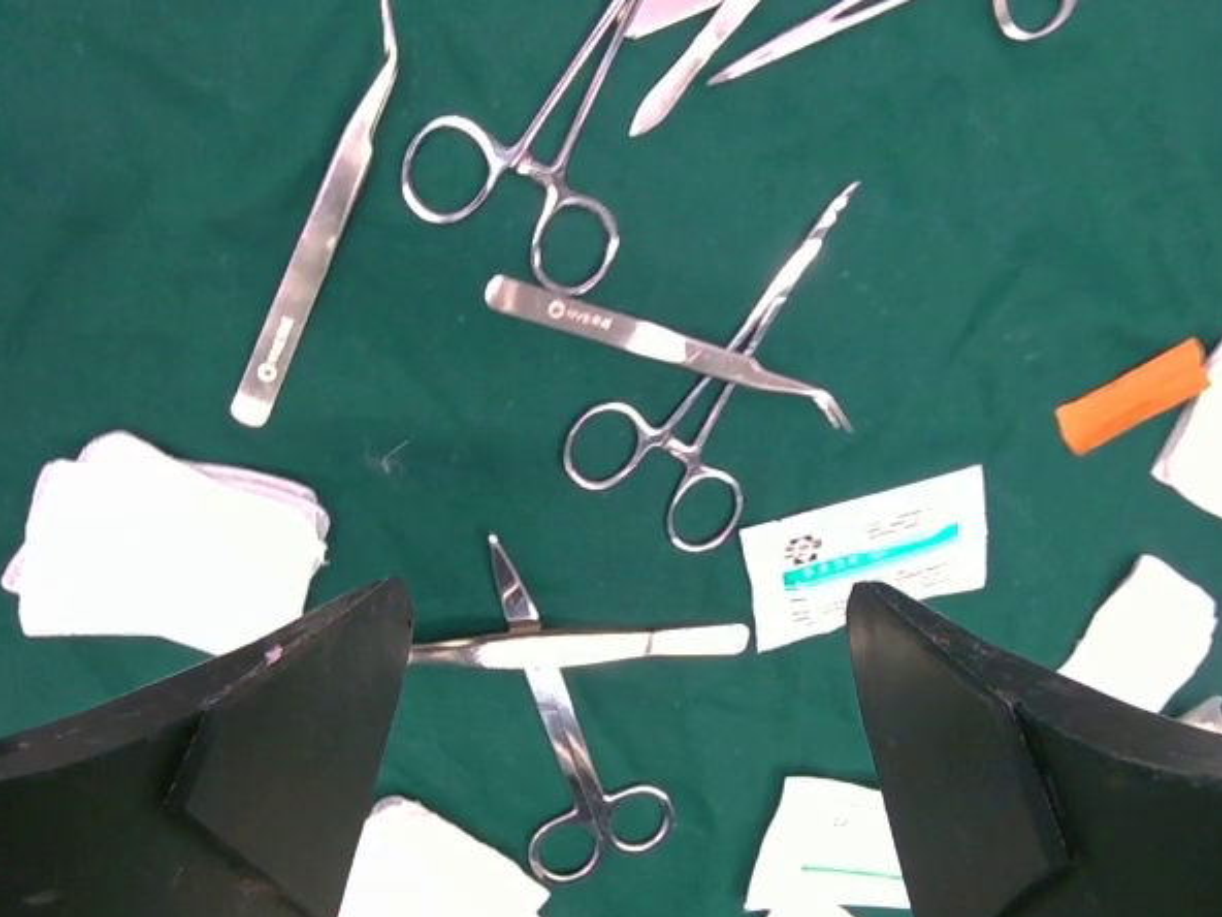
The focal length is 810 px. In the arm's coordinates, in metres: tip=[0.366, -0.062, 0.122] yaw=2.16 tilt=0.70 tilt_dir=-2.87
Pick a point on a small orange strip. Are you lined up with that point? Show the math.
Small orange strip: at (1169, 381)
Going straight down, the gripper lands at: (549, 482)
Error right in the image ~ 0.233 m
Error up in the image ~ 0.027 m
Image right, in the arm's axes = (cos(yaw), sin(yaw)) = (cos(2.16), sin(2.16)) = (-0.556, 0.831)
Image up, in the arm's axes = (-sin(yaw), cos(yaw)) = (-0.831, -0.556)
Move = error right * image right + error up * image up = 0.233 * (-0.556, 0.831) + 0.027 * (-0.831, -0.556) = (-0.152, 0.179) m
New position = tip + move = (0.366, -0.062) + (-0.152, 0.179) = (0.214, 0.117) m
Distance to move = sqrt((-0.152)**2 + 0.179**2) = 0.235 m
Lined up (within 0.02 m)? 0.235 >= 0.02, so no
